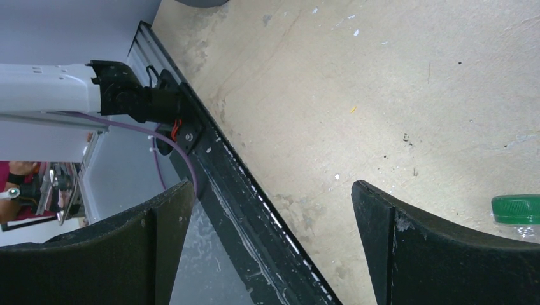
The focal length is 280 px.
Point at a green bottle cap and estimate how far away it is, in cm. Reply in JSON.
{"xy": [516, 208], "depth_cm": 18.2}
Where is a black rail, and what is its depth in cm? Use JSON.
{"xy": [255, 210], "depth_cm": 39.5}
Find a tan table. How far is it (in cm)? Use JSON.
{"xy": [382, 82], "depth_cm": 28.8}
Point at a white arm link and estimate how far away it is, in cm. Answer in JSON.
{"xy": [44, 89], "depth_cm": 36.4}
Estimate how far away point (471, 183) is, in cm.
23.4
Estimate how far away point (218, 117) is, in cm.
46.2
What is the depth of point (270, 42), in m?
0.393
